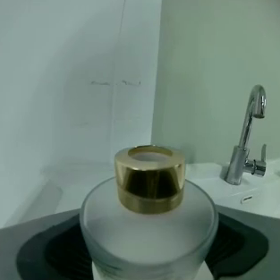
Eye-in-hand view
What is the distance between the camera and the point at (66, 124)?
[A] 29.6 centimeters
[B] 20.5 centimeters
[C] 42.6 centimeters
[A]
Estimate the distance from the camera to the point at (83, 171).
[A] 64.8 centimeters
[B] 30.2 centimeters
[B]
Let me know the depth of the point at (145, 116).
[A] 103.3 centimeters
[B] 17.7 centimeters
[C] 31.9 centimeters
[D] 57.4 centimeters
[C]
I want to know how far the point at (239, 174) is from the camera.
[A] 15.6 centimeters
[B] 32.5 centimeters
[B]
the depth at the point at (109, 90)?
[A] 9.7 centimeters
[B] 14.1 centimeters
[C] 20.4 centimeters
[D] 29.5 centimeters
[D]
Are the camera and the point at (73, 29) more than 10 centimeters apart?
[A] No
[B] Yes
[B]
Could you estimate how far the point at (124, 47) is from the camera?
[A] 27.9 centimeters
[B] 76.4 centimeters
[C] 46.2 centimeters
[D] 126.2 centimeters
[A]
